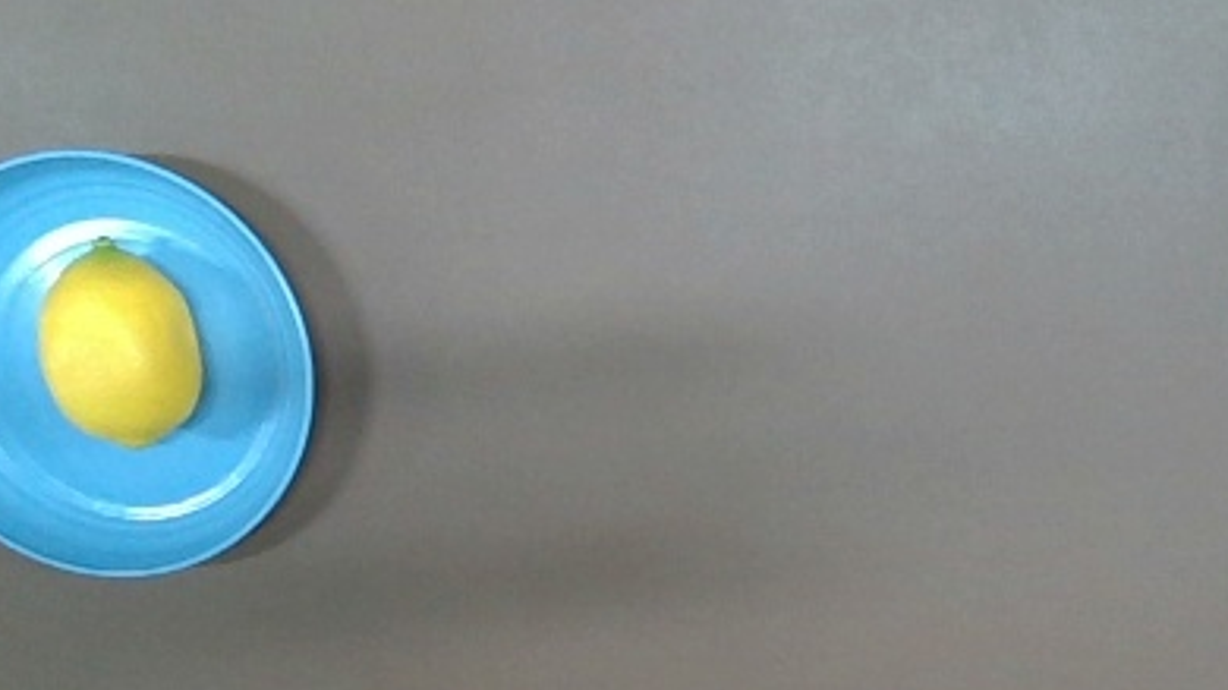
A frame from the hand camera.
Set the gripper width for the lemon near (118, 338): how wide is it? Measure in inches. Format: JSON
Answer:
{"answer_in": 3.0}
